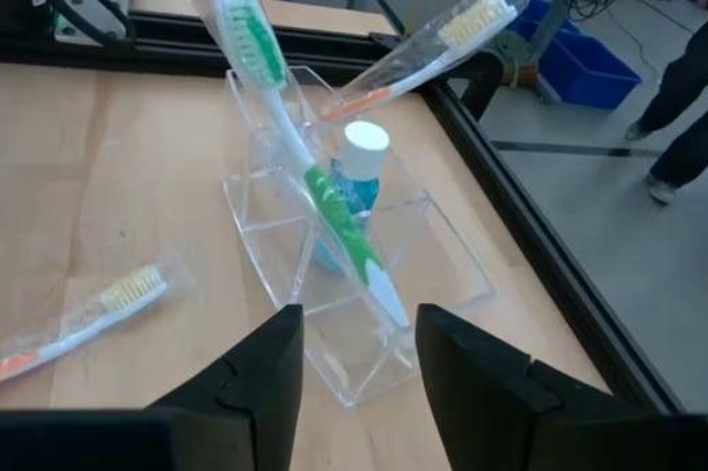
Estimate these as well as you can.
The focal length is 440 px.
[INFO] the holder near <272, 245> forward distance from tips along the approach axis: 6.3 in
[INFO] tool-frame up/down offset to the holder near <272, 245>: 1.6 in down
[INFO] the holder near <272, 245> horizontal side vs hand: left
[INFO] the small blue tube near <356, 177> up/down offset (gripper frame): 0.5 in up
